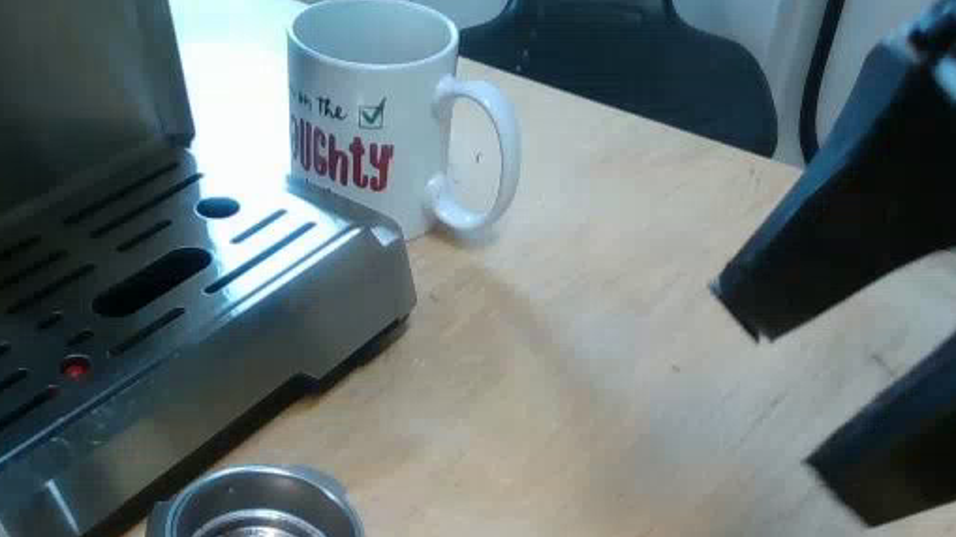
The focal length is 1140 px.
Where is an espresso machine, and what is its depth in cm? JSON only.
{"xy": [38, 308], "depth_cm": 42.6}
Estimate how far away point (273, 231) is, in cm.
47.3
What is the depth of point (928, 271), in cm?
57.6
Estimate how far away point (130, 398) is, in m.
0.39
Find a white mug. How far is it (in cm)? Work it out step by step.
Location: (372, 85)
Endpoints: (401, 1), (407, 237)
Span in the image = √((407 − 401)² + (237 − 1)²) = 236 px
Physical span ≈ 11.5 cm
Distance from the camera = focal length × physical span ÷ span in the image = 1140 × 11.5 ÷ 236 = 55.6 cm
